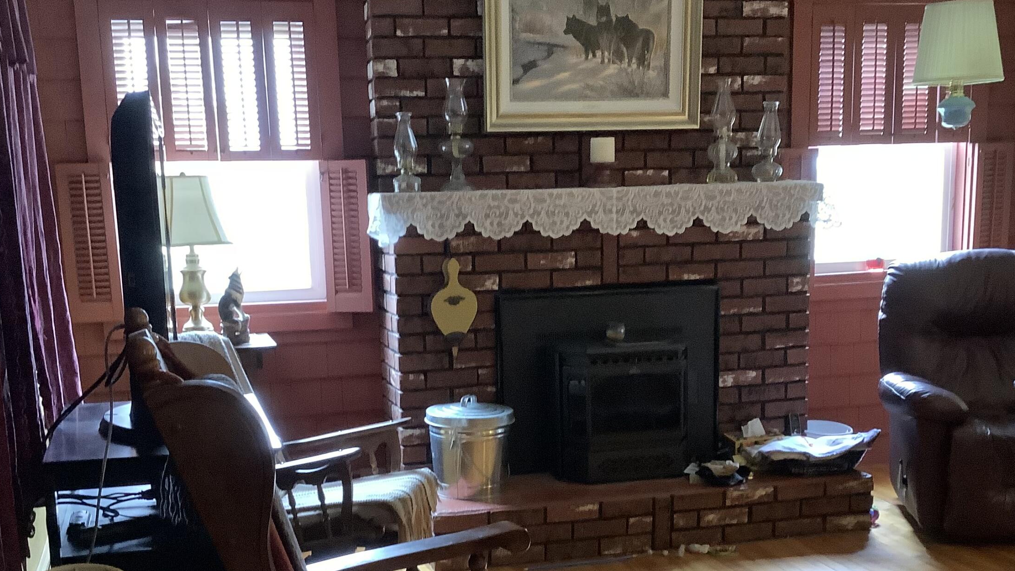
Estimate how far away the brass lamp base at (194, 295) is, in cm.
473.3
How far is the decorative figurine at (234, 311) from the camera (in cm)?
493.9
